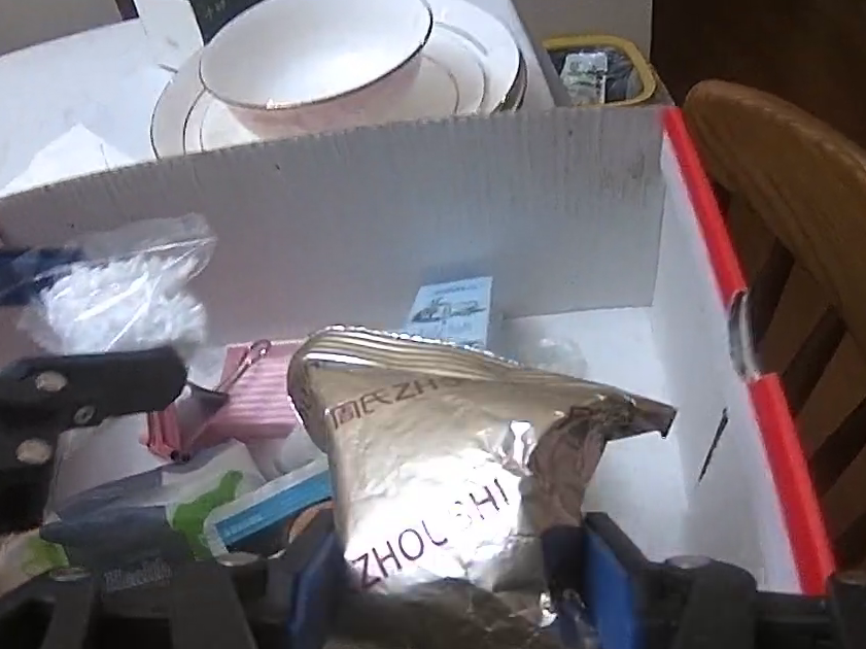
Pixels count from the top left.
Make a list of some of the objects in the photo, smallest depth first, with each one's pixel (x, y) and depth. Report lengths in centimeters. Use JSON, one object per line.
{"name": "small blue box", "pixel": [458, 312], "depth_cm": 27.1}
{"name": "white plate", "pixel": [435, 92], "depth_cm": 37.7}
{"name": "white plate", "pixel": [172, 109], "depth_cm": 39.5}
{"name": "white plate", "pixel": [447, 45], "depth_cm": 40.9}

